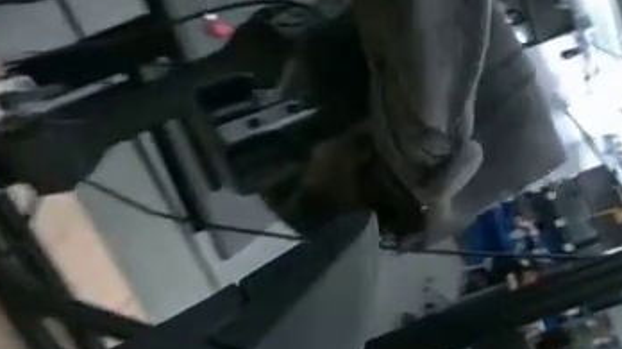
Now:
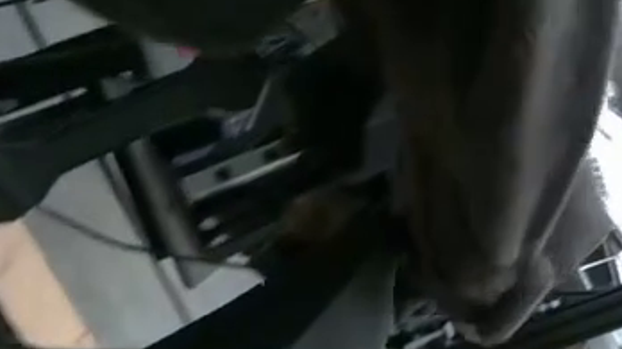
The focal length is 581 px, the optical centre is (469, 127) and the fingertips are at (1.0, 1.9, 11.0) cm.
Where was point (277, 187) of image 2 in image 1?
[300, 137]
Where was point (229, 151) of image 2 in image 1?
[258, 106]
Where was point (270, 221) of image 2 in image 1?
[295, 161]
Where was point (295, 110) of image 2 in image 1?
[311, 71]
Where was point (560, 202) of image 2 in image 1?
[474, 82]
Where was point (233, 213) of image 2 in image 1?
[263, 157]
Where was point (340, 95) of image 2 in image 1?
[350, 62]
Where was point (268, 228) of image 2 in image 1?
[293, 168]
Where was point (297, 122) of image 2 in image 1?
[313, 85]
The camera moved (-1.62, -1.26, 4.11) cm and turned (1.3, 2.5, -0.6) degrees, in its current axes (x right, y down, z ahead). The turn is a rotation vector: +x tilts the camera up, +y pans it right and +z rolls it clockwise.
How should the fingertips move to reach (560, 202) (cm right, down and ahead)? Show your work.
In image 1: (474, 82)
Lens distortion: small
With the camera's turn undone = (474, 82) rotated by (-1.3, -2.5, 0.6) degrees = (449, 95)
Disparity in x = 449 − 560 = -111 px
Pixels from centre = 449 − 469 = -20 px
Depth = (focal length × move right − pixels from centre × move ahead) ÷ disparity = (581 × (-1.62) − (-20) × 4.11) ÷ (-111) = (-941.22 − (-82.2)) ÷ (-111) = -859.02 ÷ (-111) = 7.7 cm
Right of the camera = (x − centre x) × depth ÷ focal length = (560 − 469) × 7.7 ÷ 581 = 1.2 cm
Down from the camera = (y − centre y) × depth ÷ focal length = (202 − 127) × 7.7 ÷ 581 = 1.0 cm
From the fingertips = (right, down, depth) − fingertips = (1.2, 1.0, 7.7) − (1.0, 1.9, 11.0) = (0.2, -0.9, -3.3) cm
Would the fingertips close on that exact spot? no
